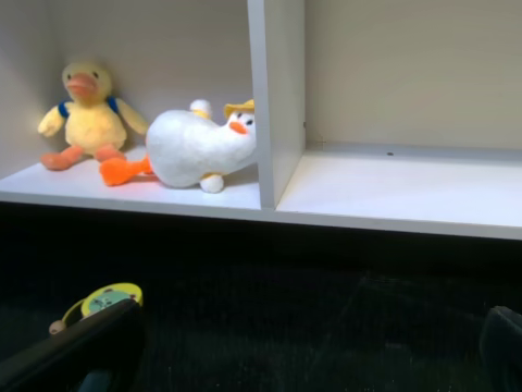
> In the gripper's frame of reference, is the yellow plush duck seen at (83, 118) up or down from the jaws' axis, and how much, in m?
down by 0.039
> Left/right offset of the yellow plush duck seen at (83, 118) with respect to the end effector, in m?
left by 0.277
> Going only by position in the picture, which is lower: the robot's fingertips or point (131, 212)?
the robot's fingertips
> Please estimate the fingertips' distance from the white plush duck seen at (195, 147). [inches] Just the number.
10.7
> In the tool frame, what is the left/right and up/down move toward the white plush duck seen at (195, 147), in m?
left by 0.116, then down by 0.042
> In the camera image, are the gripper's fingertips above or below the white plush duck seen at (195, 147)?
below
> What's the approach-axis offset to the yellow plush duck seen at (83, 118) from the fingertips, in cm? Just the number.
33.2
